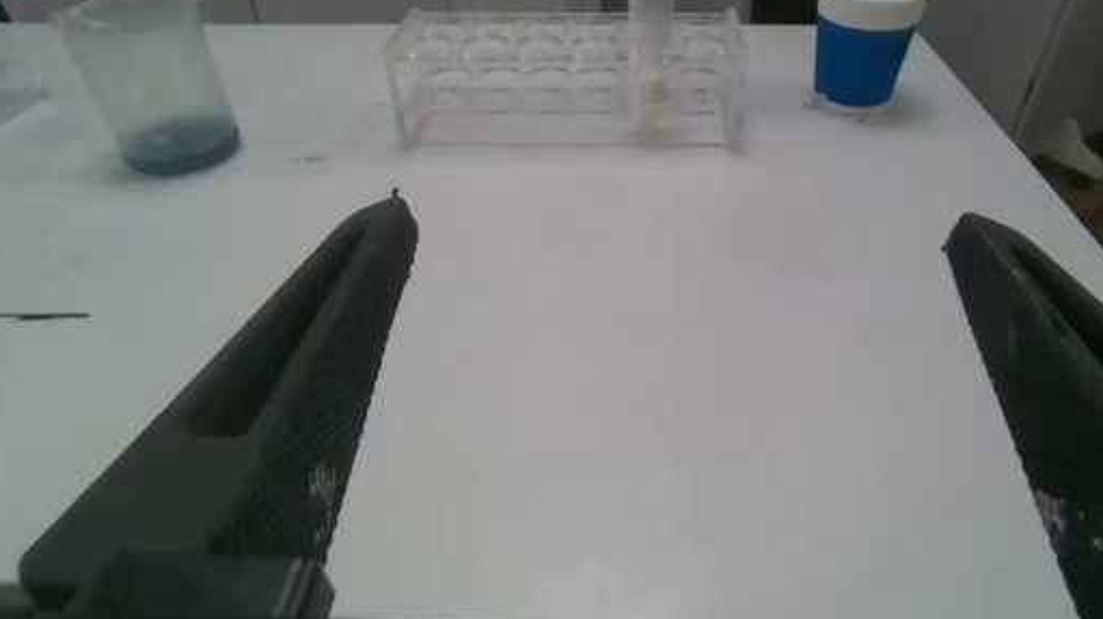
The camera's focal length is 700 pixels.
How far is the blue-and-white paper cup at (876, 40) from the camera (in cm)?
48.5
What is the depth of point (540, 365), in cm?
33.3
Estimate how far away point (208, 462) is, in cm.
7.2
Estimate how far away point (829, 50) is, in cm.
50.9
